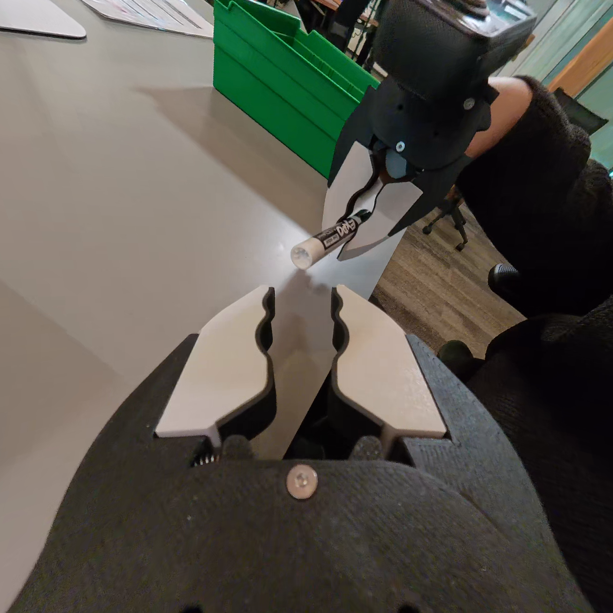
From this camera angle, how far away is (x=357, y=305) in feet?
0.359

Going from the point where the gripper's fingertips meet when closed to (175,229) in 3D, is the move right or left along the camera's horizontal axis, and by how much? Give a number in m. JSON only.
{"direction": "left", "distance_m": 0.110}

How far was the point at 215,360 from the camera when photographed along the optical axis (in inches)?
3.24

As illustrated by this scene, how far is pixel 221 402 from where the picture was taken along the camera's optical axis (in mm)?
69

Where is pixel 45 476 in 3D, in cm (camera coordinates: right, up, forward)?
(-11.6, -7.6, 11.5)

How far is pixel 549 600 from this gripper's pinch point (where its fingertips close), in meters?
0.124

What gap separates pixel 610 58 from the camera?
1.732 metres

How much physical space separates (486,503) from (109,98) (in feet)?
1.403

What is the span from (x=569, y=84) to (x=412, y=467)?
3.100 meters

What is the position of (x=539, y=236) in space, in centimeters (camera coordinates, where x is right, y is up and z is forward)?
(23.6, 7.1, 26.0)

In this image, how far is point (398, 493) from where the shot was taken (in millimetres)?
49

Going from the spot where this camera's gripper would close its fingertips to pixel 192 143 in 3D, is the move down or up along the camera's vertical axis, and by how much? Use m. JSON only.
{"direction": "up", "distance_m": 0.179}

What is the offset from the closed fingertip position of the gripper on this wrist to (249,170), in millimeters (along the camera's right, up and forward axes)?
(-68, 159, 173)

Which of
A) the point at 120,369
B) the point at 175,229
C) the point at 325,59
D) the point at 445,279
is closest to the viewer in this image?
the point at 120,369

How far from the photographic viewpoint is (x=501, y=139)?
0.718ft

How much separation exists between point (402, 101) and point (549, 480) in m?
0.261

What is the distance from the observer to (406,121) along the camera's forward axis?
6.80 inches

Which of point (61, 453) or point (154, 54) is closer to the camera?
point (61, 453)

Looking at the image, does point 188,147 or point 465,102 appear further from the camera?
point 188,147

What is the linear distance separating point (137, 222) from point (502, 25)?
9.45 inches

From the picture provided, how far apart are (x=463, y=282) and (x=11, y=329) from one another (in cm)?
233.2

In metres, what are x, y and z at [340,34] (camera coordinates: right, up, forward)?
(0.357, 2.858, 2.701)

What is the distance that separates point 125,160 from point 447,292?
1.946 m

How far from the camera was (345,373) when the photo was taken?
0.078 m

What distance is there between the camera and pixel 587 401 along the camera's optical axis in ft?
0.577

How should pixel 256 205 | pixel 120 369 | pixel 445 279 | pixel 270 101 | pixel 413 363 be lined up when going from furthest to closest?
pixel 445 279 > pixel 270 101 > pixel 256 205 > pixel 120 369 > pixel 413 363
